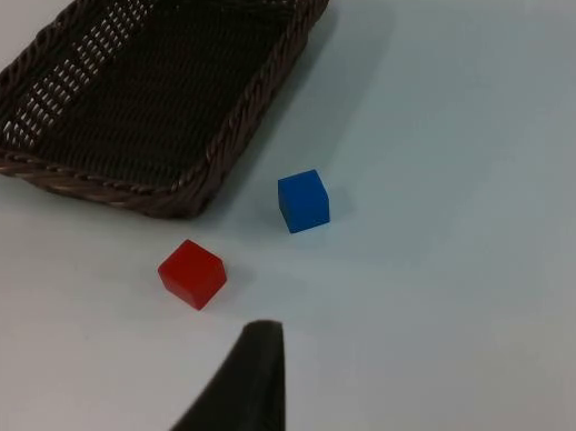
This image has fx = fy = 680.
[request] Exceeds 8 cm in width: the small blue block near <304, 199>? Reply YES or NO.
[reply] NO
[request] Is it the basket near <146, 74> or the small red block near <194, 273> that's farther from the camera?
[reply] The basket is further.
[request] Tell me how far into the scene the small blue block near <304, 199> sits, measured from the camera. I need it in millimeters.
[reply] Somewhere near 463 mm.
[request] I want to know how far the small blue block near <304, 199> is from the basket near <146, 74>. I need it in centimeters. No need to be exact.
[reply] roughly 21 cm
